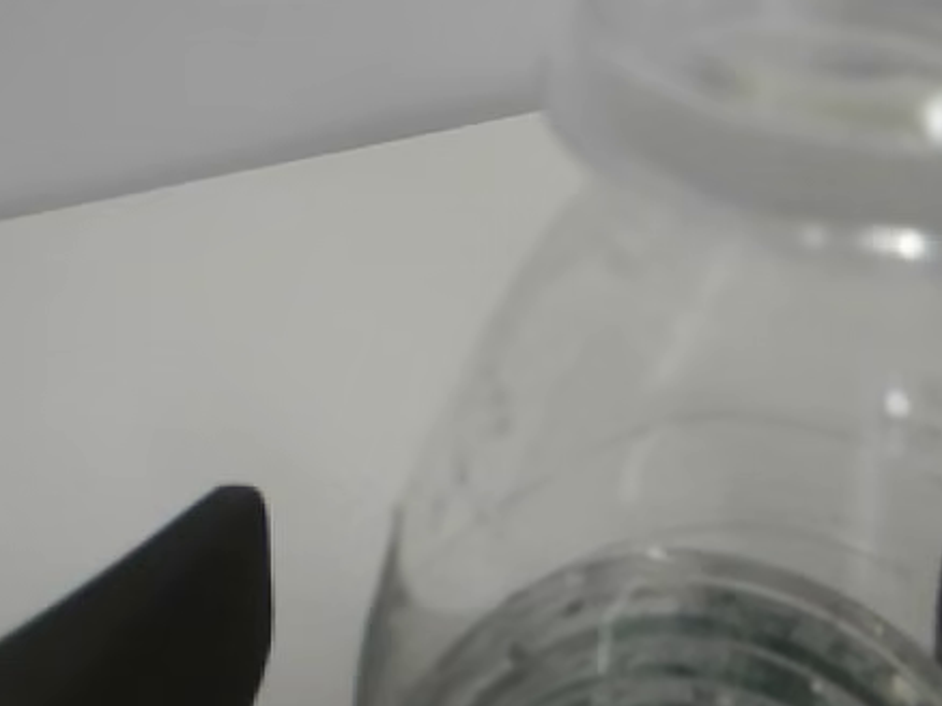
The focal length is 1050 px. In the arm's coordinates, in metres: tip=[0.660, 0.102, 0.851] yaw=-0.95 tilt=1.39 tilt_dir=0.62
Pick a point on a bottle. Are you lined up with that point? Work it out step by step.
Bottle: pixel (814, 425)
Going straight down, the gripper lands: below the image
Error right in the image ≈ 0.053 m
Error up in the image ≈ 0.119 m
Image right, in the arm's axes = (cos(yaw), sin(yaw)) = (cos(-0.95), sin(-0.95)) = (0.582, -0.813)
Image up, in the arm's axes = (-sin(yaw), cos(yaw)) = (0.813, 0.582)
Move = error right · image right + error up · image up = 0.053 · (0.582, -0.813) + 0.119 · (0.813, 0.582) = (0.128, 0.026) m
Goal = tip + move = (0.660, 0.102) + (0.128, 0.026) = (0.788, 0.128) m
Length of the move = √(0.128² + 0.026²) = 0.131 m
Lined up (within 0.02 m)? 0.131 ≥ 0.02, so no
